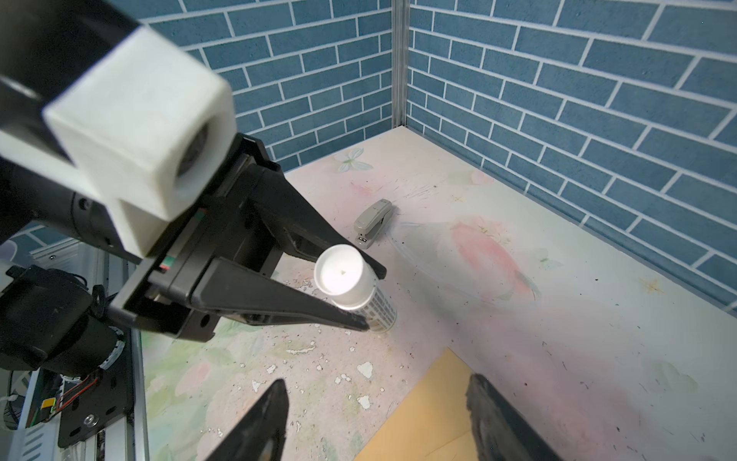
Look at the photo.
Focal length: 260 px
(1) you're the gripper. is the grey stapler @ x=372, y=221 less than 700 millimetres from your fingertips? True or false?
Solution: true
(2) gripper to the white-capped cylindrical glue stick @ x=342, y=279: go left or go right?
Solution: left
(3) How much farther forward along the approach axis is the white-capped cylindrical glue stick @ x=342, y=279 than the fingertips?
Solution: 3.3 centimetres
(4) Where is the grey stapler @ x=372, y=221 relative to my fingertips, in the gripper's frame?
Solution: right 0.1 centimetres, then down 9.2 centimetres, then forward 36.9 centimetres
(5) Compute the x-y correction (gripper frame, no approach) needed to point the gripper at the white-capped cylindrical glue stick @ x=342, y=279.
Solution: left 1.3 centimetres, then up 2.3 centimetres
